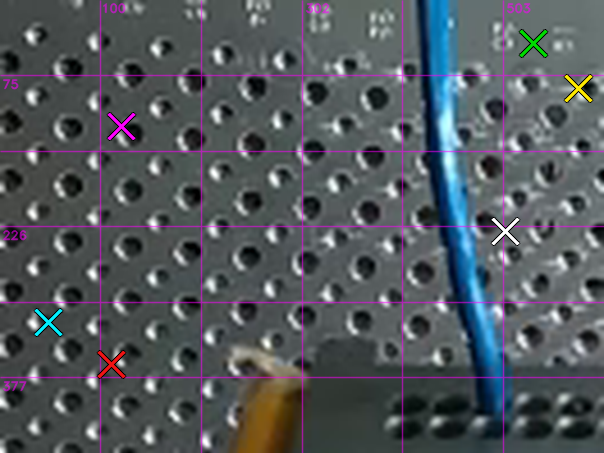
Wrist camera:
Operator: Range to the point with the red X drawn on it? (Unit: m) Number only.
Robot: 0.499
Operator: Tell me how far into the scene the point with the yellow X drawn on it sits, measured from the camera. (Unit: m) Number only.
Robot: 0.446
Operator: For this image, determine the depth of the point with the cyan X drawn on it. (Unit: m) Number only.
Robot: 0.500
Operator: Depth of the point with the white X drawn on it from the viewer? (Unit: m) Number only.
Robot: 0.464
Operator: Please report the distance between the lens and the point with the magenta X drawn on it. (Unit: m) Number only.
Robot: 0.472
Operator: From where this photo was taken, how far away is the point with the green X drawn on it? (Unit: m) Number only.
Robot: 0.443
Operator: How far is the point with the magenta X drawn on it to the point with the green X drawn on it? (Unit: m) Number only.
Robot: 0.139
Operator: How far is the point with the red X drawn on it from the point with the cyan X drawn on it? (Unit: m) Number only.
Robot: 0.026
